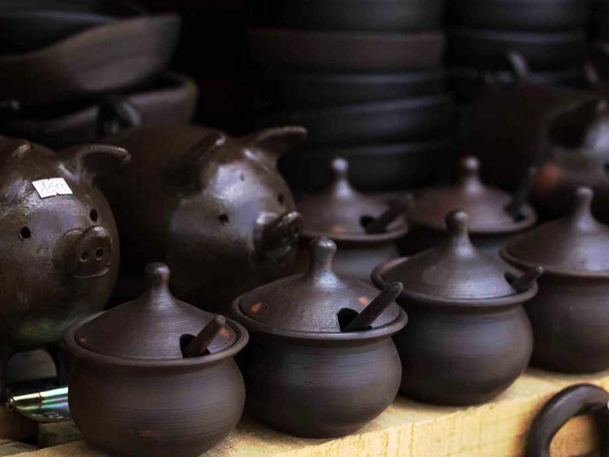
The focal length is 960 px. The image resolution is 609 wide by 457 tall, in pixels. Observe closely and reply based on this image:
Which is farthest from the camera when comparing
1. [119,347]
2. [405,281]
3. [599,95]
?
[599,95]

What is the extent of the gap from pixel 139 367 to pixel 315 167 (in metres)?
1.31

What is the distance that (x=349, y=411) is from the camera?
1.62m

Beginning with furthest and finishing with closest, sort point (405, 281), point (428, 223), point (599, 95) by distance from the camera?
point (599, 95) → point (428, 223) → point (405, 281)

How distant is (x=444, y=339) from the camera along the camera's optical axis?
1779mm

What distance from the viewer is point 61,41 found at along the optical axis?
2308mm

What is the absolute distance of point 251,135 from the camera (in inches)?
79.7

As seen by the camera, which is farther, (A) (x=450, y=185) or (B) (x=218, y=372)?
(A) (x=450, y=185)

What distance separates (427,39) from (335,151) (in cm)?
41

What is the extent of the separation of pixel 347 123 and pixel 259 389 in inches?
44.7

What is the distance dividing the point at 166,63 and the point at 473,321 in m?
1.17

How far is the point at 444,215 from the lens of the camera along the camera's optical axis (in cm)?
229

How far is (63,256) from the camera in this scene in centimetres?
166

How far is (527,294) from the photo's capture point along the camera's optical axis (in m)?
1.81

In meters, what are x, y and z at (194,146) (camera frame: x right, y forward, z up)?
(-0.22, 1.87, 0.16)

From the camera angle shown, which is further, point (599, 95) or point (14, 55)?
point (599, 95)

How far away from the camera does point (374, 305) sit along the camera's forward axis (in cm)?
157

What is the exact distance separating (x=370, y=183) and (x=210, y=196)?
88 cm

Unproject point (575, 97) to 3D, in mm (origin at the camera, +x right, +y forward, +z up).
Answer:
(730, 2585, 353)

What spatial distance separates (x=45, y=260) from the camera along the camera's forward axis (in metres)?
1.65

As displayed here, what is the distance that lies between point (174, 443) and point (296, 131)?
81cm

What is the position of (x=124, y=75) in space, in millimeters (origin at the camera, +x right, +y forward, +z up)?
(-448, 2388, 380)

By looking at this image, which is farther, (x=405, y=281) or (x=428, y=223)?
(x=428, y=223)
